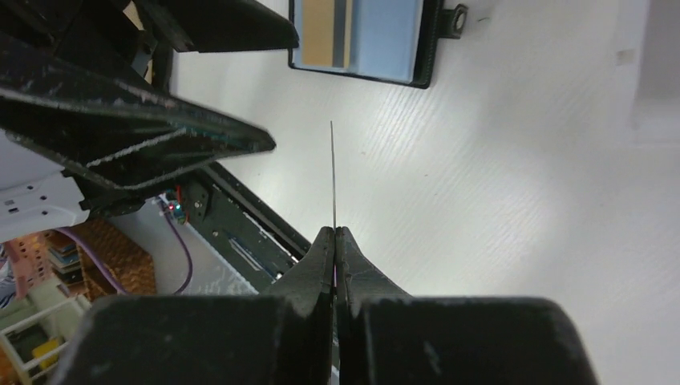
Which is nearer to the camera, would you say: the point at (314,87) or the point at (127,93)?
the point at (127,93)

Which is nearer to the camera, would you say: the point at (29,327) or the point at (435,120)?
the point at (435,120)

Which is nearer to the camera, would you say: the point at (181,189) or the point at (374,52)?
the point at (374,52)

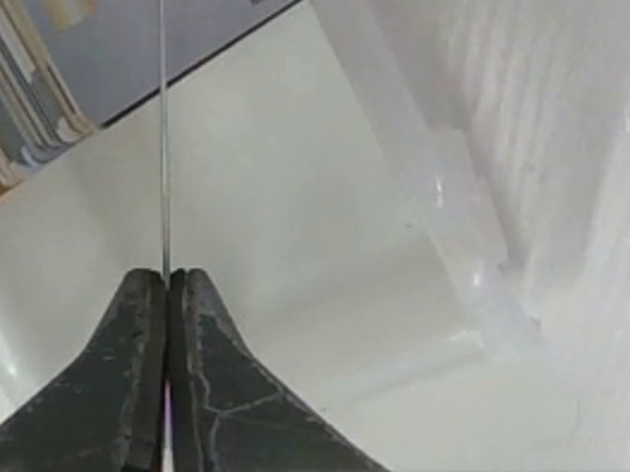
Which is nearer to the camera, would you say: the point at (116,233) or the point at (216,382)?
the point at (216,382)

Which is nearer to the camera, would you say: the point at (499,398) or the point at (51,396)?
the point at (51,396)

